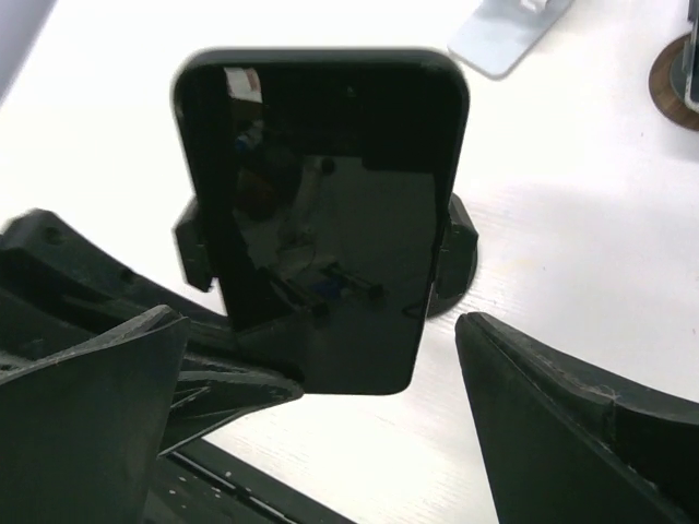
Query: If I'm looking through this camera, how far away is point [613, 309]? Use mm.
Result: ~374 mm
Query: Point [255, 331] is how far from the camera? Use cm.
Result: ~18 cm
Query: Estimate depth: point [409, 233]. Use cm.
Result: ~14 cm
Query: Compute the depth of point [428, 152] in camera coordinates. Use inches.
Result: ~5 in
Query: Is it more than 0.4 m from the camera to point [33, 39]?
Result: yes
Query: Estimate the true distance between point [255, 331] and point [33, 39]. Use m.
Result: ~0.67 m
